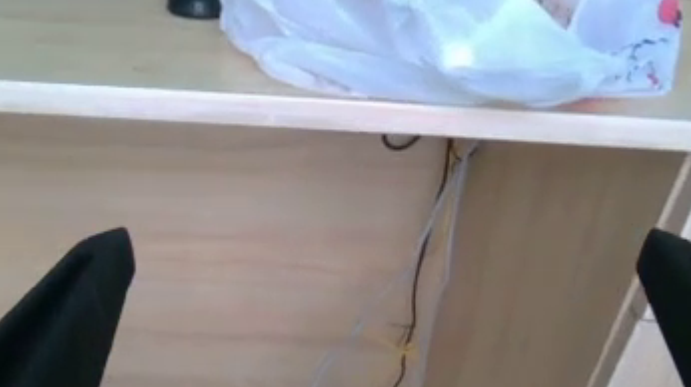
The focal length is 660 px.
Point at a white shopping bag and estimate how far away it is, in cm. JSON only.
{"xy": [528, 20], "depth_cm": 32.0}
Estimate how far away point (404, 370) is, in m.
1.050
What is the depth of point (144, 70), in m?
0.376
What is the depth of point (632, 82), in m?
0.364
